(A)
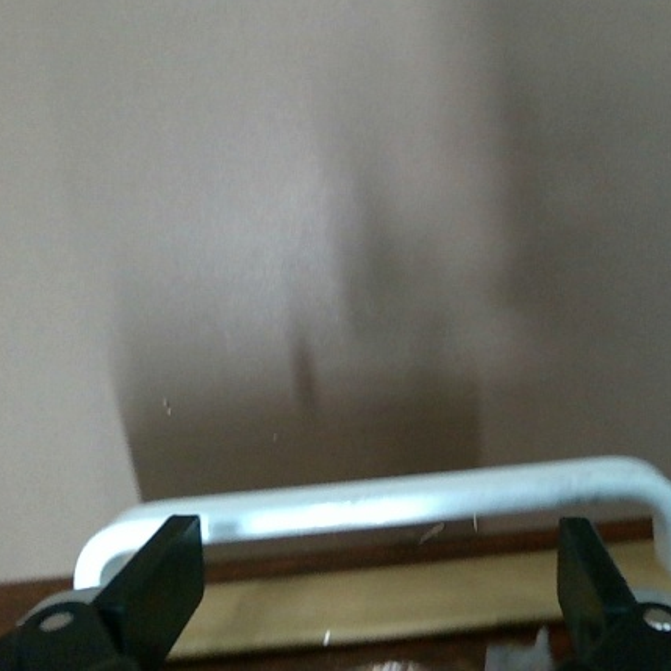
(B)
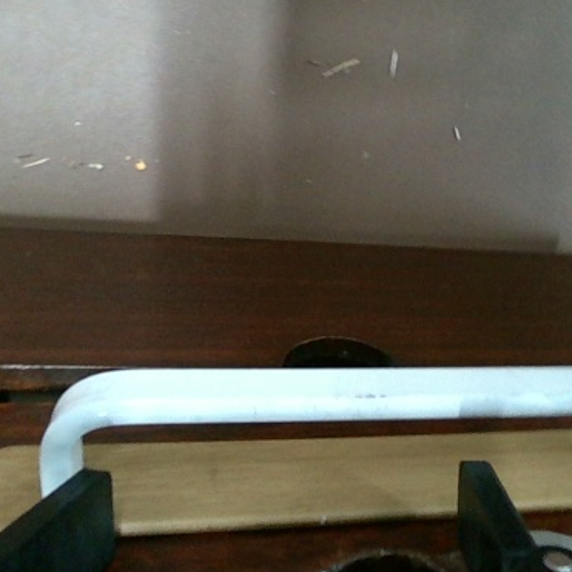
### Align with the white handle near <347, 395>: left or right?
right

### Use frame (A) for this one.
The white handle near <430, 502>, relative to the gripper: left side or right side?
right

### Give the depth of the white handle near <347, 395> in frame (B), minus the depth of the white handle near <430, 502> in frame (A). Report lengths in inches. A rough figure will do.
-1 inch

